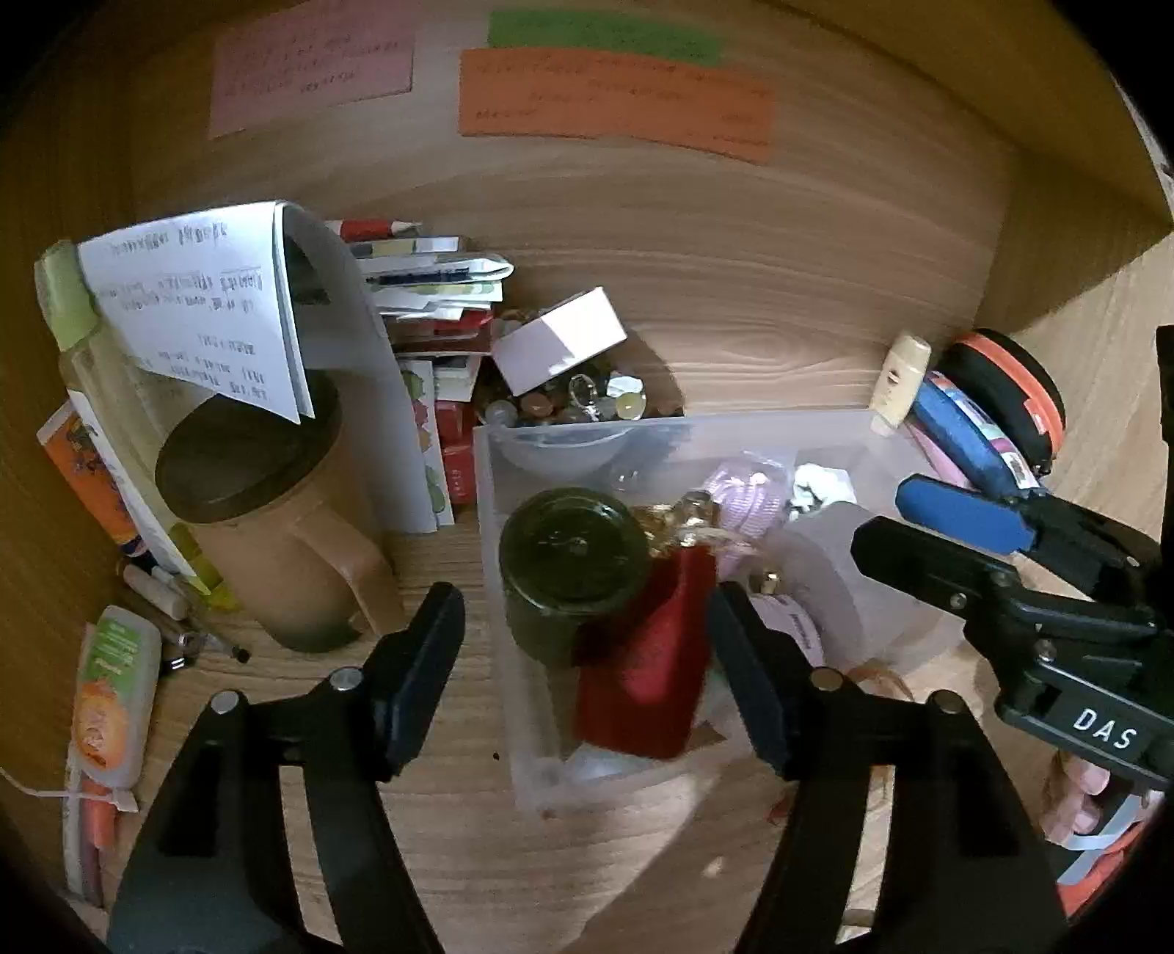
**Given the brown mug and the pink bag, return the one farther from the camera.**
My answer is the pink bag.

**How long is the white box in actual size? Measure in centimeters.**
Approximately 7.0 centimetres.

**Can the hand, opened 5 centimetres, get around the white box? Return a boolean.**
true

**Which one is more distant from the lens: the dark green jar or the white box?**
The white box is farther.

